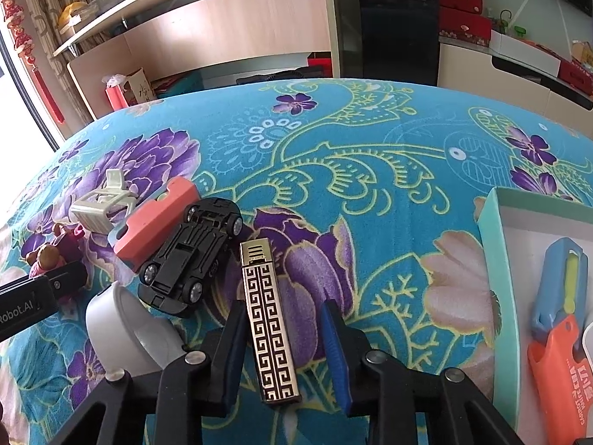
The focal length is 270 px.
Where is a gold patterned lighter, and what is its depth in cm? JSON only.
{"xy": [268, 322], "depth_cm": 10.7}
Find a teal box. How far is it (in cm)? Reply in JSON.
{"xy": [497, 280], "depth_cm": 9.8}
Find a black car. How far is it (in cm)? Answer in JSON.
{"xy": [191, 252], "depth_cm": 12.8}
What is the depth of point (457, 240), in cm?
13.1
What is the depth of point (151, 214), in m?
0.156
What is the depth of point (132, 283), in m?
0.150
